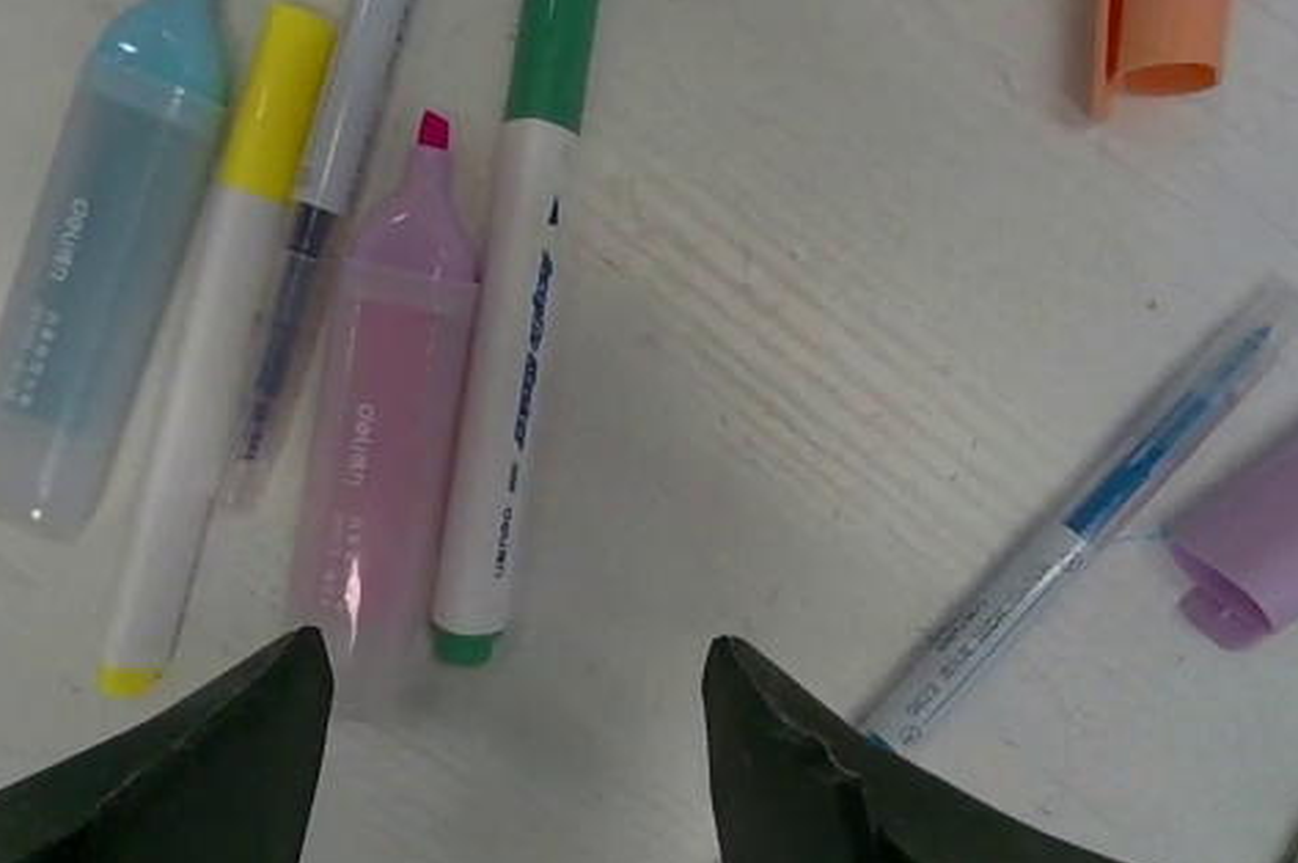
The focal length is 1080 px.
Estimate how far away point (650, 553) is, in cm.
19.3
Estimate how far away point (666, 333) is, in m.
0.19
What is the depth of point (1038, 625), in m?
0.19
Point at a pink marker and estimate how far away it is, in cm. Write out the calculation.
Location: (408, 289)
Opposite edges: (343, 697), (434, 114)
Size in the image = sqrt((434 - 343)^2 + (697 - 114)^2) = 590 px
Real size ≈ 10.2 cm
Distance from the camera = focal length * real size / size in the image = 1080 * 10.2 / 590 = 18.7 cm
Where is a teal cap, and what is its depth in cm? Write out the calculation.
Location: (562, 1)
Opposite edges: (520, 19), (593, 31)
Size in the image = sqrt((593 - 520)^2 + (31 - 19)^2) = 74 px
Real size ≈ 1.2 cm
Distance from the camera = focal length * real size / size in the image = 1080 * 1.2 / 74 = 17.5 cm
